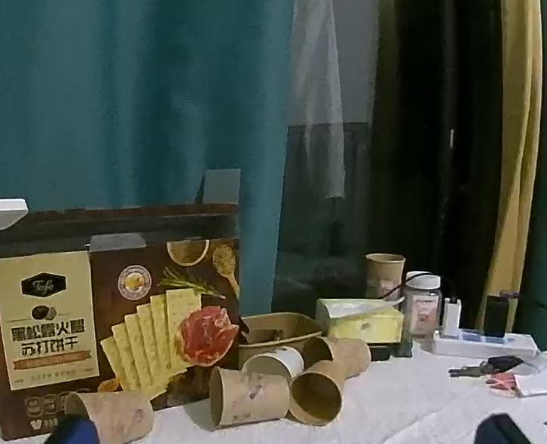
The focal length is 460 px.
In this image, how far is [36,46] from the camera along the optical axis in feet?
1.701

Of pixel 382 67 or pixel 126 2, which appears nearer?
pixel 126 2

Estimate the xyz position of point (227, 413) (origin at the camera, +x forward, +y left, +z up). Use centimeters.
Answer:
(50.2, 5.5, -22.1)

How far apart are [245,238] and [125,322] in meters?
0.257

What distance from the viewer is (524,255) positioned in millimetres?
1181

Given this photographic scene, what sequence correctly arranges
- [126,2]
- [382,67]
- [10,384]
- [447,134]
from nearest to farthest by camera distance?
[10,384], [126,2], [447,134], [382,67]

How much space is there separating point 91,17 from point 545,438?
2.672 feet

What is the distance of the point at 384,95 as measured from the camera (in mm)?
1493

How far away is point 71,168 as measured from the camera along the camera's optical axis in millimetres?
585

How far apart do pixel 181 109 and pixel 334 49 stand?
113.6 cm

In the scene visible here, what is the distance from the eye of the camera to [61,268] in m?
0.474

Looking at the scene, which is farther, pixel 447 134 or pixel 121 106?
pixel 447 134

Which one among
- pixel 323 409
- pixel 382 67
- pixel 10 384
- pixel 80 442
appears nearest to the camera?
pixel 80 442

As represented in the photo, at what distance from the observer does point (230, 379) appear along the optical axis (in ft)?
1.698

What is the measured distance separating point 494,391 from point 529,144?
79.2 centimetres

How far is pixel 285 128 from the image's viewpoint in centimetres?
71.2

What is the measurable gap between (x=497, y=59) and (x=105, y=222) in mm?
1226

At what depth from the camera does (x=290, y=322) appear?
786 millimetres

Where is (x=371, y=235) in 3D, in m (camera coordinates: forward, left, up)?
(1.528, -0.329, -0.043)

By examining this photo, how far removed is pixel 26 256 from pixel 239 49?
0.413 m

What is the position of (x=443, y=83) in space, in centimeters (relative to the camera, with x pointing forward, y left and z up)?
(131.3, -51.3, 44.0)

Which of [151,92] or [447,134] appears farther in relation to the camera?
[447,134]

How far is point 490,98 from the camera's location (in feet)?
4.051
